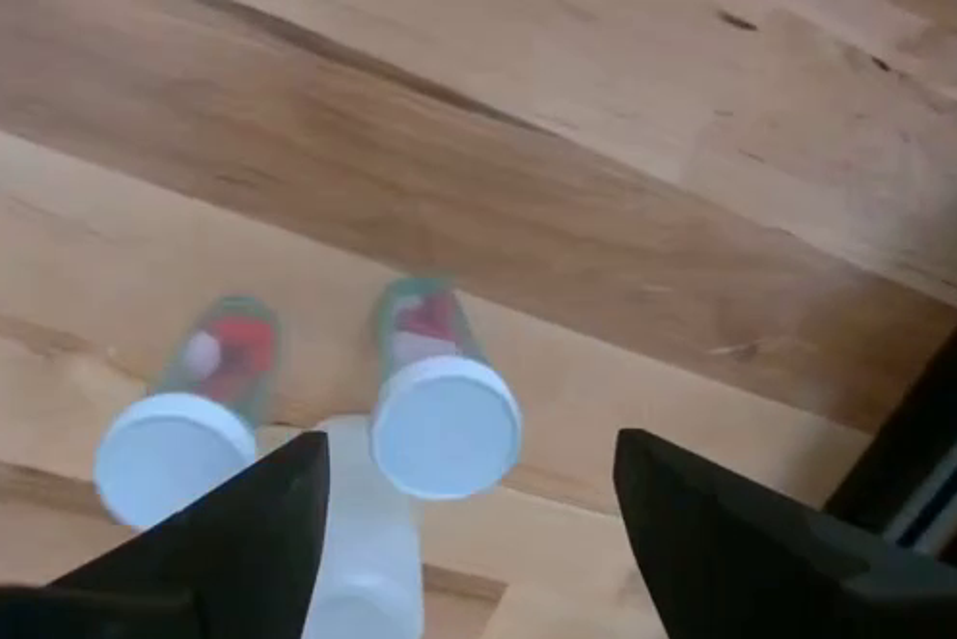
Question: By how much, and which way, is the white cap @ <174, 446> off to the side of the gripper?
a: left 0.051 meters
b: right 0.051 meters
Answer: a: left 0.051 meters

